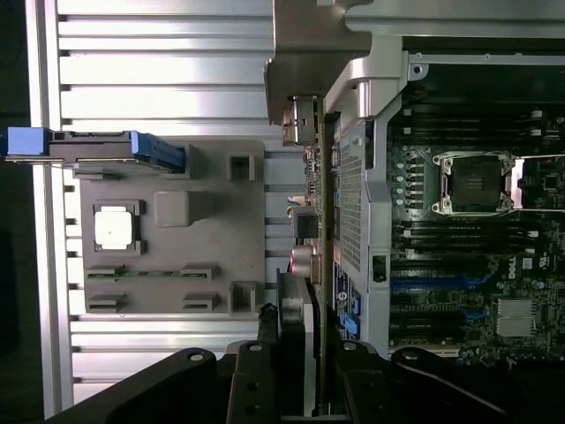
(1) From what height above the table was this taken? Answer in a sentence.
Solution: The lens's height over the table is 41.7 cm.
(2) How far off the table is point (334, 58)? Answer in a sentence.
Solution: Point (334, 58) is 31.8 cm above the table.
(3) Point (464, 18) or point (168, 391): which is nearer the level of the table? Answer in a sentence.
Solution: The one that's lower is point (464, 18).
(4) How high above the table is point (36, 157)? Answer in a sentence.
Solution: Relative to the table, the height of point (36, 157) is 15.7 cm.
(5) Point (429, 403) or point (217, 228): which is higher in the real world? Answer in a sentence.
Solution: The one that's higher is point (429, 403).
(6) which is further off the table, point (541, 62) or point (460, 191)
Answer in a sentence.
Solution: Of point (541, 62) and point (460, 191), point (541, 62) is higher.
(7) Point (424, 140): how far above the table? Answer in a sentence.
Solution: Measured up from the table, point (424, 140) is at 1.6 cm.
